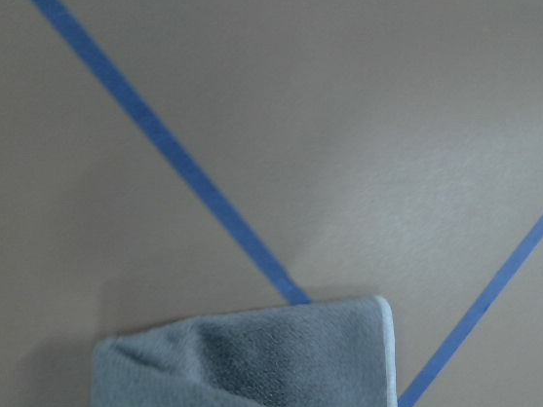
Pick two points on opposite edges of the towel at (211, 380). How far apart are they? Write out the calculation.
True span ≈ 14.8 cm
Endpoints: (93, 380), (394, 380)
Span in the image = 394 − 93 = 301 px
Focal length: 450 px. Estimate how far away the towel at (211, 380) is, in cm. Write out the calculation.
Distance from the camera = focal length × true span / span in the image = 450 × 14.8 / 301 = 22.1 cm
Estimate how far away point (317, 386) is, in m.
0.221
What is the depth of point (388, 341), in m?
0.240
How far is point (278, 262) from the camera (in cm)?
23.0
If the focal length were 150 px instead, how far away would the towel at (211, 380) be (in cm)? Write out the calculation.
Distance from the camera = focal length × true span / span in the image = 150 × 14.8 / 301 = 7.4 cm
